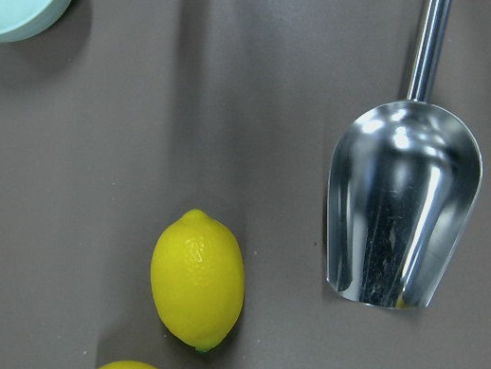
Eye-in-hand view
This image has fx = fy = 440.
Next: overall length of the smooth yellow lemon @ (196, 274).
91 mm
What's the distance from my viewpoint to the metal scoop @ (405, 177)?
305 mm
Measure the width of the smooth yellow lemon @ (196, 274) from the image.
62 mm
